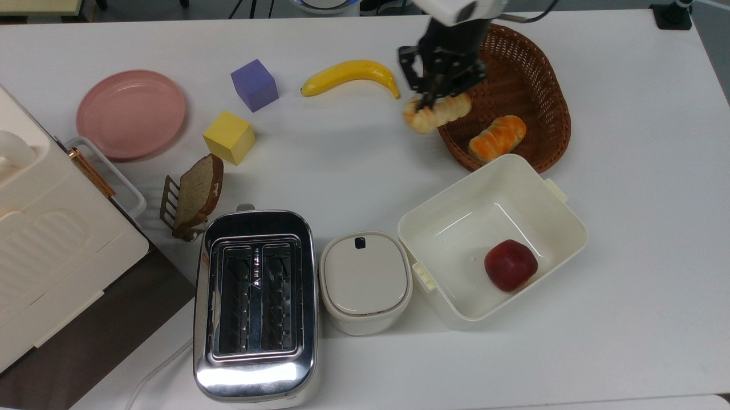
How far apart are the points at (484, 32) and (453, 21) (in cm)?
8.7
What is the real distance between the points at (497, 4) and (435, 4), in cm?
8.2
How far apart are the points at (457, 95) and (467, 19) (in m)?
0.156
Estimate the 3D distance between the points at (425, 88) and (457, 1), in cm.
17.1
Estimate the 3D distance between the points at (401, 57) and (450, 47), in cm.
7.2
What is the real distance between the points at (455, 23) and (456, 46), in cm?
6.7
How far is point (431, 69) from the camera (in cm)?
69.2
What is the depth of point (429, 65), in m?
0.694
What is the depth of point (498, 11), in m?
0.607
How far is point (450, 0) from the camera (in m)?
0.564
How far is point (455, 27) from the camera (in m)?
0.622
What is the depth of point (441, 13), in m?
0.564
